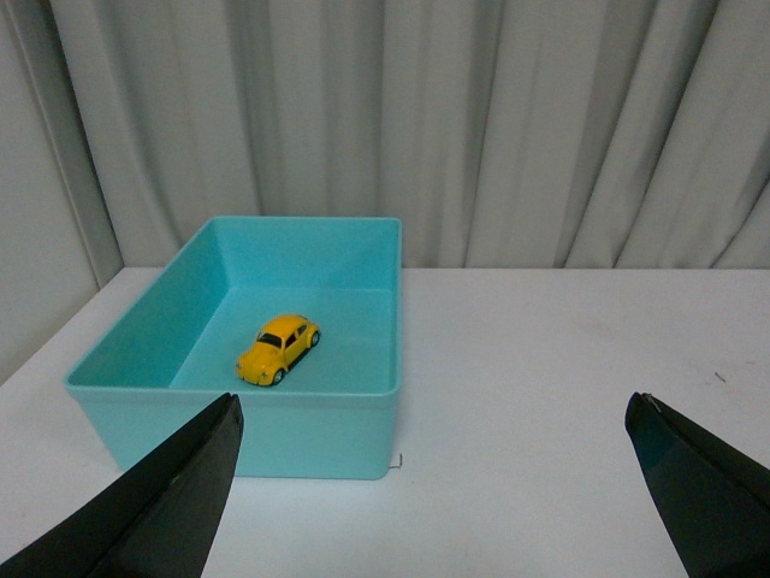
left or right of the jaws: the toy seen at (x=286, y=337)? left
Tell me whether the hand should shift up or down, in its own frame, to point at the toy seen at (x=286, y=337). down
